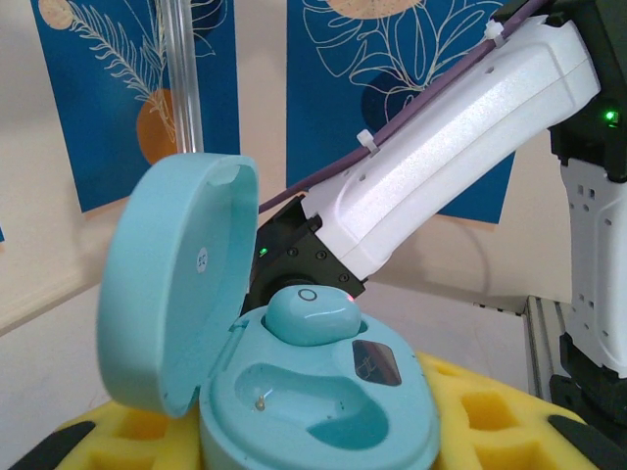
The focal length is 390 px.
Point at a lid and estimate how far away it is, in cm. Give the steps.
Location: (181, 196)
Endpoints: (144, 408), (205, 154)
Apparent span = sqrt((205 - 144)^2 + (408 - 154)^2) = 261 px
Real span ≈ 4.5 cm
Distance = focal length * real span / apparent span = 390 * 4.5 / 261 = 6.7 cm
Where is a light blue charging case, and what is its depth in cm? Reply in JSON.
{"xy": [306, 384], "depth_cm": 7.5}
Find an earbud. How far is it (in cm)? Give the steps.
Location: (306, 315)
Endpoints: (265, 316), (361, 316)
Apparent span = 361 - 265 = 96 px
Real span ≈ 2.3 cm
Distance = focal length * real span / apparent span = 390 * 2.3 / 96 = 9.3 cm
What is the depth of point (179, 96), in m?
0.807
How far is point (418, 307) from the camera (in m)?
0.648
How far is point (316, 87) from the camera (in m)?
0.714
